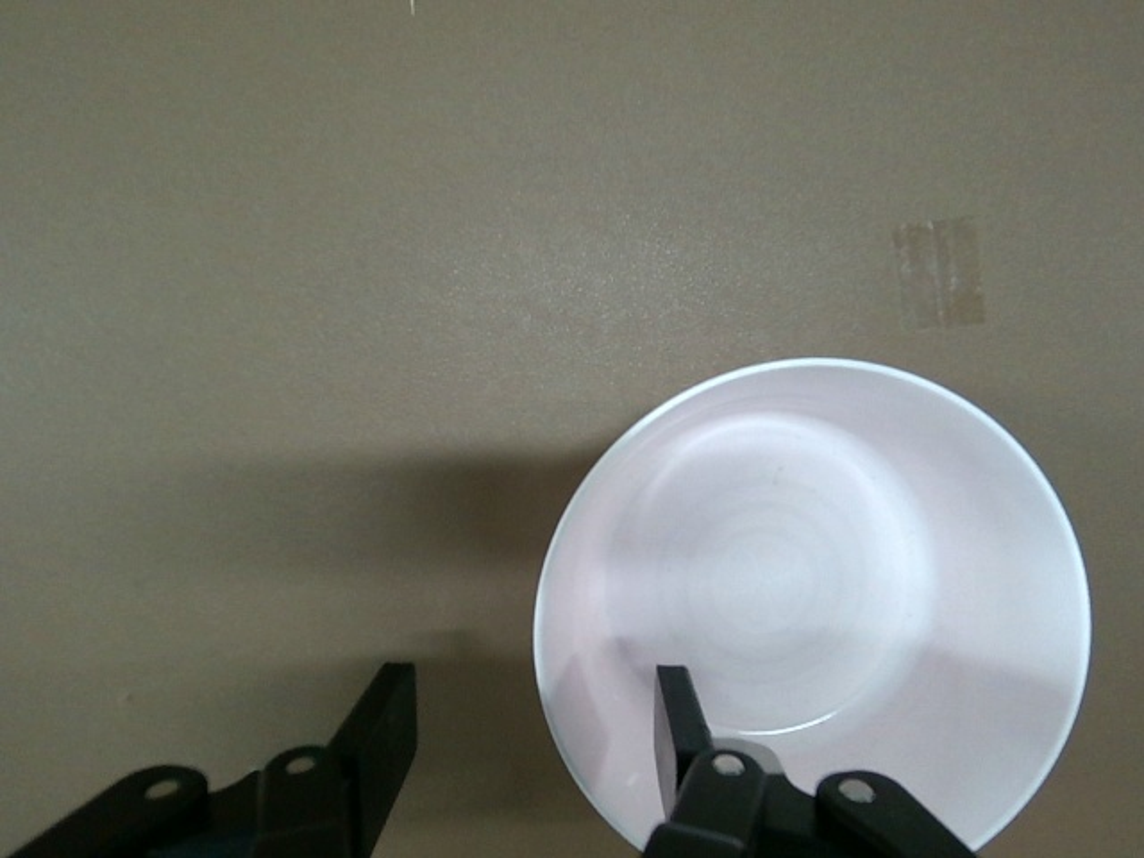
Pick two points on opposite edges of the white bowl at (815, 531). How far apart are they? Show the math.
Actual size ≈ 11.8 cm
Opposite edges: (539, 602), (1087, 605)
Apparent size = √((1087 − 539)² + (605 − 602)²) = 548 px
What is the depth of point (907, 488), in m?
0.18
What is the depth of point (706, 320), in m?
0.19
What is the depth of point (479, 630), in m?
0.19
